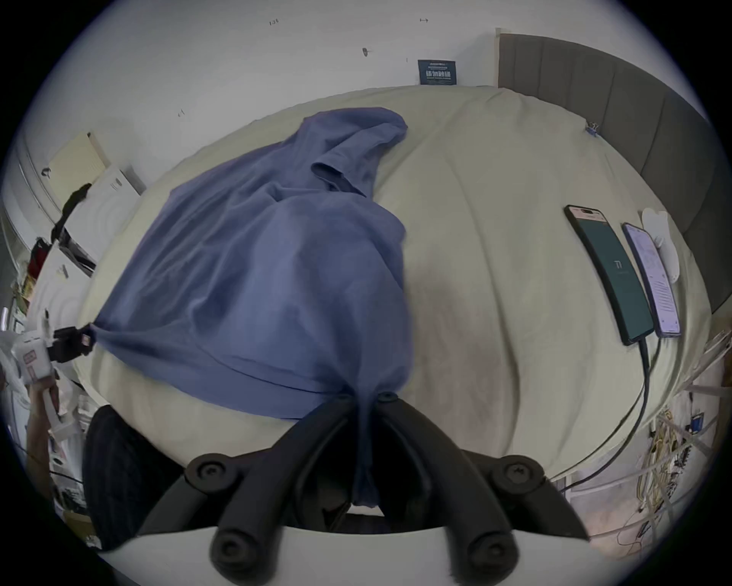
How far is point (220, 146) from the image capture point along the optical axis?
21.77 inches

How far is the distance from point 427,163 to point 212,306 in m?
0.273

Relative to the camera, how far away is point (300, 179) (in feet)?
0.746

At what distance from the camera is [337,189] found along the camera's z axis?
8.13 inches

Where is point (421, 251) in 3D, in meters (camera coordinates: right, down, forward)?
(0.042, -0.031, 0.159)

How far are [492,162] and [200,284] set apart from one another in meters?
0.370

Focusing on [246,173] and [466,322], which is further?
[246,173]

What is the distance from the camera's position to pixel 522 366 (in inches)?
4.36

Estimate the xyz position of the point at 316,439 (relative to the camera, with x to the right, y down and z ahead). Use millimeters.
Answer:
(-17, 48, 60)

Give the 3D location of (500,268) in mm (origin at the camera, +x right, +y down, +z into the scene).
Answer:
(101, -19, 142)

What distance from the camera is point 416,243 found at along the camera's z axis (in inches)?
6.42

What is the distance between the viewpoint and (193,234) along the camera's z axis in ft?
0.808

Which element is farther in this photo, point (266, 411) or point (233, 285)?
point (233, 285)

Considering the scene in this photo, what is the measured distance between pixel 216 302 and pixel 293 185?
156 mm

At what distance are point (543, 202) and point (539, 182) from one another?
3.8 centimetres

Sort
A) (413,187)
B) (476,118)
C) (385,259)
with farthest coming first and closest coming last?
(476,118), (413,187), (385,259)

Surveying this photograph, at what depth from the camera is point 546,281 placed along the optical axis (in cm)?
13.0

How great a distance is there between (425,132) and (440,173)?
12.7cm

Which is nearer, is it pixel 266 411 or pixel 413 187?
pixel 266 411

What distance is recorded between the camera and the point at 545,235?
0.146 m

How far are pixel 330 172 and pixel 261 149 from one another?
25.7 centimetres

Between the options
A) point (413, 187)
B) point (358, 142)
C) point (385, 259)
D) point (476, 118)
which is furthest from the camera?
point (476, 118)

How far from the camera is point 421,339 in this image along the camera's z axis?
0.133m
